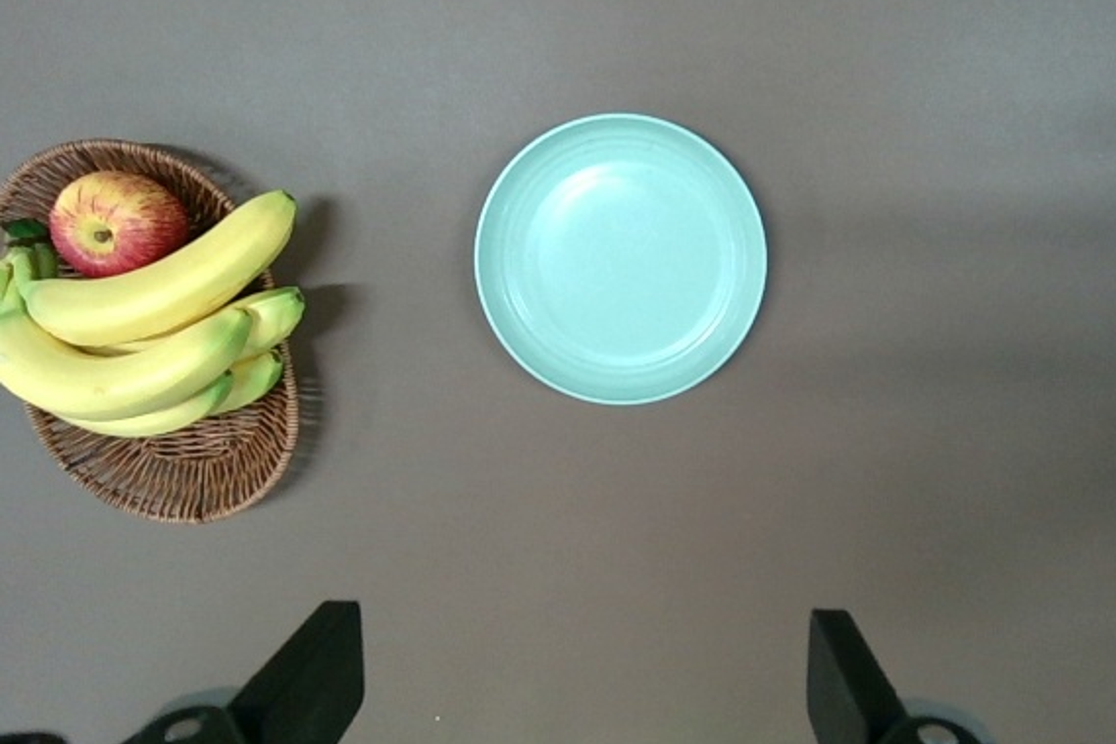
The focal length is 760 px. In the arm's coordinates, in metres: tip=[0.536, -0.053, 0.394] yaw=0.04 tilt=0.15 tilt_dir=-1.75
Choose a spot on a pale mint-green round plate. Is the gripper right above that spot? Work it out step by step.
Pale mint-green round plate: at (620, 246)
Spot straight below the gripper: (636, 323)
Error right in the image ≈ -0.010 m
Error up in the image ≈ 0.055 m
Image right, in the arm's axes = (cos(yaw), sin(yaw)) = (cos(0.04), sin(0.04)) = (0.999, 0.040)
Image up, in the arm's axes = (-sin(yaw), cos(yaw)) = (-0.040, 0.999)
Move = error right × image right + error up × image up = -0.010 × (0.999, 0.040) + 0.055 × (-0.040, 0.999) = (-0.012, 0.055) m
Goal = tip + move = (0.536, -0.053) + (-0.012, 0.055) = (0.524, 0.002) m
Length of the move = √((-0.012)² + 0.055²) = 0.056 m
Lined up (within 0.02 m)? 0.056 ≥ 0.02, so no
